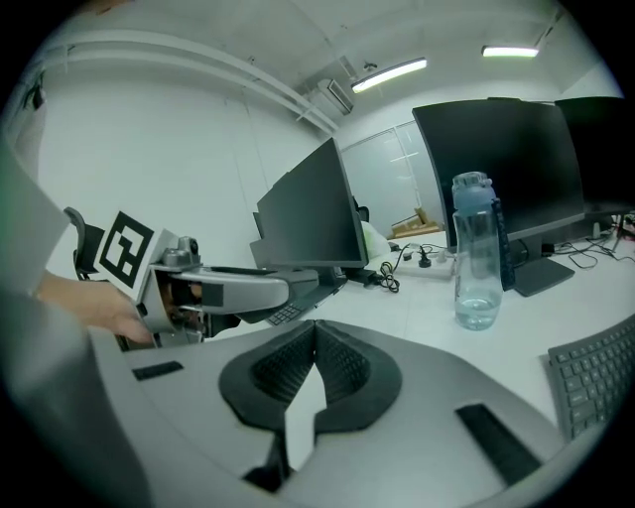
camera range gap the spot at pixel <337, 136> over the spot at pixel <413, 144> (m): 0.7
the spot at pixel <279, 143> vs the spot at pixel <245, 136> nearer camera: spot at pixel <245, 136>
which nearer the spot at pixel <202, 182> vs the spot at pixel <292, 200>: spot at pixel <292, 200>
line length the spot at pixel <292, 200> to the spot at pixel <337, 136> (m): 3.1
